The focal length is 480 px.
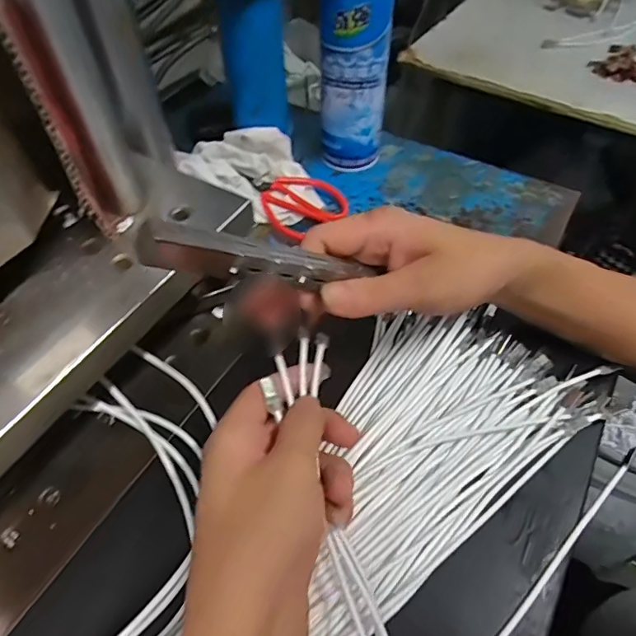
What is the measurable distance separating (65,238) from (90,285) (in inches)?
1.76

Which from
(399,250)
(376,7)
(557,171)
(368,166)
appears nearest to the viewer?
(399,250)

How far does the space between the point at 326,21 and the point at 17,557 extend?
464mm

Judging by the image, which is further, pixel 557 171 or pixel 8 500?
pixel 557 171

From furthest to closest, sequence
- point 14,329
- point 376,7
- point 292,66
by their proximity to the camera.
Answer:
point 292,66 → point 376,7 → point 14,329

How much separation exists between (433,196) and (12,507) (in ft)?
1.444

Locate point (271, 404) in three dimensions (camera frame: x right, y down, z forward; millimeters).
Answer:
(-27, 50, 280)

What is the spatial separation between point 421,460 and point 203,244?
19.3 cm

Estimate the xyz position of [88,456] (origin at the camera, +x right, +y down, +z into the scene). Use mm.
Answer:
(-155, 94, 325)

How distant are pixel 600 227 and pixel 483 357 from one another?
1.114 meters

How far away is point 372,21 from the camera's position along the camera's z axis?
1.329ft

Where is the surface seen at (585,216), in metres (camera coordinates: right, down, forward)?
(0.675, -0.257, 1.219)

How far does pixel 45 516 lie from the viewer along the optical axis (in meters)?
0.310

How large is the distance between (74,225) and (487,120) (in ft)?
2.828

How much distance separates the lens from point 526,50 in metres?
0.782

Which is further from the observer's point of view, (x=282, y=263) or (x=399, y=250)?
(x=399, y=250)

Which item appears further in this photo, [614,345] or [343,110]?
[343,110]

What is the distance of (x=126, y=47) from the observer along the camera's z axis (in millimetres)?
323

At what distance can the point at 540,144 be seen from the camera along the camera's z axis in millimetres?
967

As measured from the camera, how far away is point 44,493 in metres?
0.317

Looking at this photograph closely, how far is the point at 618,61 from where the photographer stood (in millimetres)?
697

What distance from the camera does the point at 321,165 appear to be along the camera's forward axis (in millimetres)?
526

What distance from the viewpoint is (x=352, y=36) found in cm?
41.4
